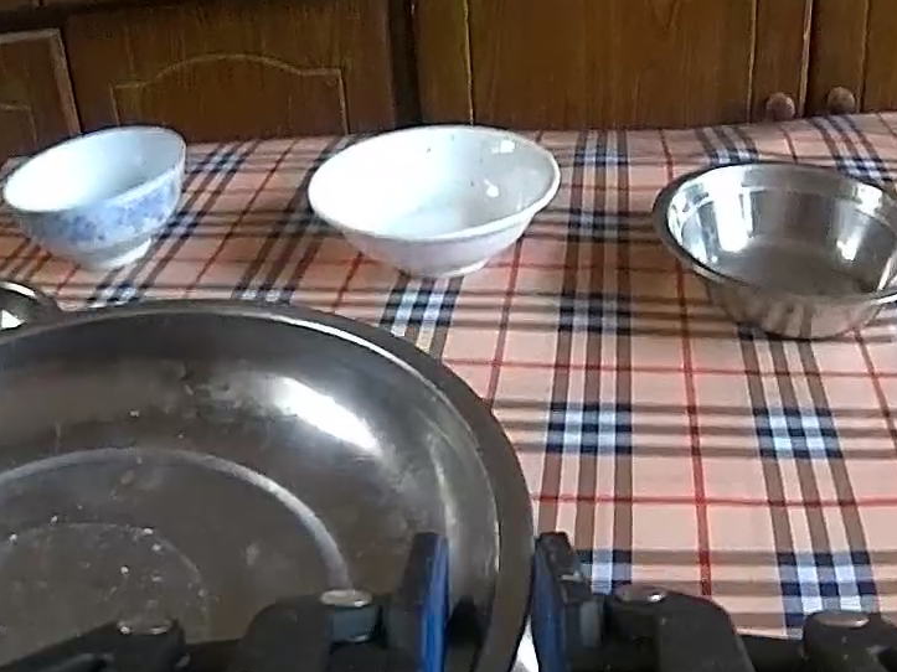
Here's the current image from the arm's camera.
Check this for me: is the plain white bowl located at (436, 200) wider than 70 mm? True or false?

True

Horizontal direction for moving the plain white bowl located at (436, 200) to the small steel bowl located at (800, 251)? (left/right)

Right

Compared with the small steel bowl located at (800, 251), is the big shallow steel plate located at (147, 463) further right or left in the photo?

Left

